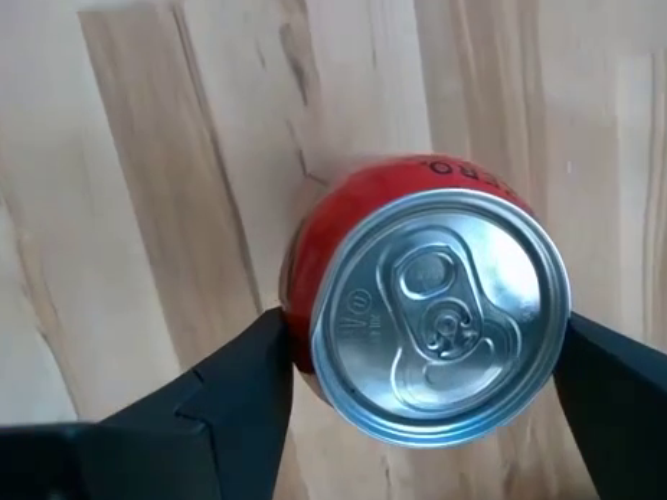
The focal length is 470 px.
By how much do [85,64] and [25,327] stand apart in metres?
0.111

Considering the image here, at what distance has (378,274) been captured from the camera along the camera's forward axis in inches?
3.38

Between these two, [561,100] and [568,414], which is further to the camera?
[561,100]

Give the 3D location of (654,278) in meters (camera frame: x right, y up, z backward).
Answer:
(0.156, -0.014, -0.209)

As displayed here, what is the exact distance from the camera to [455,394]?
90 millimetres

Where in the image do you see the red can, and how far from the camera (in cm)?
(438, 306), 8.7 cm

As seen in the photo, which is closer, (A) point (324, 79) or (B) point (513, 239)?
(B) point (513, 239)

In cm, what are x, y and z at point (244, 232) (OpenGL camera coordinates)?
(-3.6, 0.7, -20.0)

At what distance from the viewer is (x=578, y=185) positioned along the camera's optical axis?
197 mm

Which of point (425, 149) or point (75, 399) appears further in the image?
point (75, 399)

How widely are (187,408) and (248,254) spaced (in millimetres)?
142

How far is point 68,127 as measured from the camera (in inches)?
7.42

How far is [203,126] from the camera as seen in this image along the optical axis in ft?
0.619

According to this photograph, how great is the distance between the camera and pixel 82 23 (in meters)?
0.179

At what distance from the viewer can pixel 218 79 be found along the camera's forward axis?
18.4cm

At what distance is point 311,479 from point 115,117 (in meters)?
0.185

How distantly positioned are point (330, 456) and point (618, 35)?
0.230m

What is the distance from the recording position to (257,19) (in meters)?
0.179
